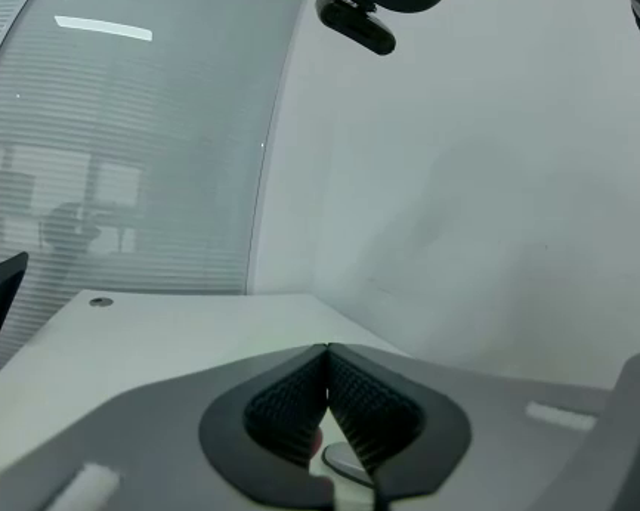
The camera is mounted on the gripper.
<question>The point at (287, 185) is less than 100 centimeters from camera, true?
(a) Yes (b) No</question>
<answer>(a) Yes</answer>
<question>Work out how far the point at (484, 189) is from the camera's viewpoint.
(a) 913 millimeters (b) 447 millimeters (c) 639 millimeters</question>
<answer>(b) 447 millimeters</answer>
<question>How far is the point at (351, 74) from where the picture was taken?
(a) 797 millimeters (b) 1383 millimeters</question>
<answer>(a) 797 millimeters</answer>
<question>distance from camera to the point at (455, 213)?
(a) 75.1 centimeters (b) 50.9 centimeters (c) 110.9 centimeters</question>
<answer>(b) 50.9 centimeters</answer>
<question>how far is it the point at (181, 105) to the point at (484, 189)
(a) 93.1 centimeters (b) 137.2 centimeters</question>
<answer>(a) 93.1 centimeters</answer>
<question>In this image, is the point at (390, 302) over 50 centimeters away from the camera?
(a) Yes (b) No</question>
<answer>(a) Yes</answer>
